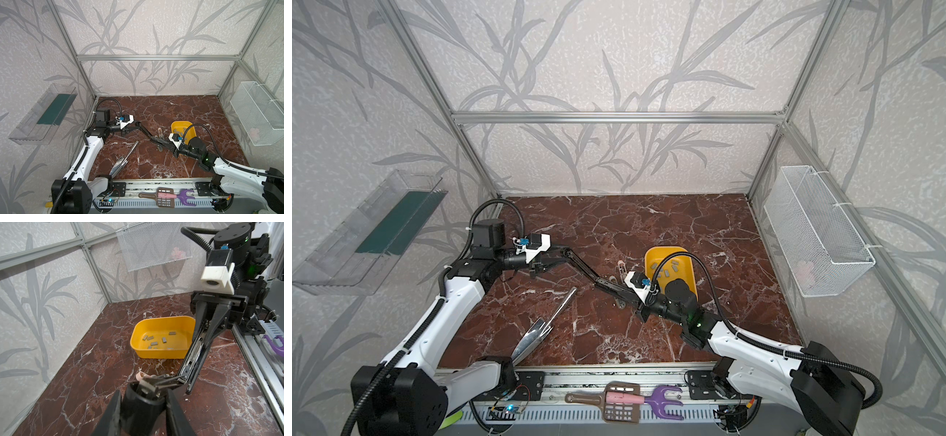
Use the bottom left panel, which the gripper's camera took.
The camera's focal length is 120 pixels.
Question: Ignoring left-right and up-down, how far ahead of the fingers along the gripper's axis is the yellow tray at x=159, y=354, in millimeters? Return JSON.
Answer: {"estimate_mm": 265}

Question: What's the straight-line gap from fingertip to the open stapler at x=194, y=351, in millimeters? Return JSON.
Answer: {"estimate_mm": 151}

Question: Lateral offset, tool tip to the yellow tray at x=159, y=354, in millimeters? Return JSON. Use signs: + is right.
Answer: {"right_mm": 53}

